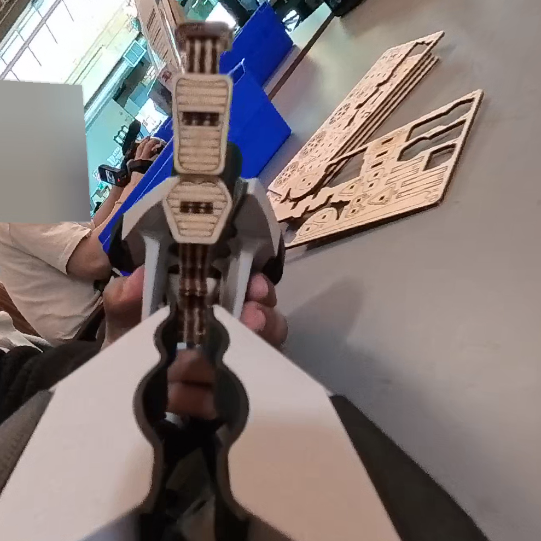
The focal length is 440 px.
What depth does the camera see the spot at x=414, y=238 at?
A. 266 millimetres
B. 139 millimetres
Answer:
A
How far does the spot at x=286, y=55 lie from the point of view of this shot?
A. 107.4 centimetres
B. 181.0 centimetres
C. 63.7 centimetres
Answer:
A
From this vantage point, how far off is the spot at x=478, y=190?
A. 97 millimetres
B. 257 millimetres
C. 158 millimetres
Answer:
B
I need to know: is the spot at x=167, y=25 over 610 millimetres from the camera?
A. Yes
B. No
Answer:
A
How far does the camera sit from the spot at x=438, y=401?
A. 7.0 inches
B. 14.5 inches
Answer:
A
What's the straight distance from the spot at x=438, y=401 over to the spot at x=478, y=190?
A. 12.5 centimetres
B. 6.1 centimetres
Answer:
A
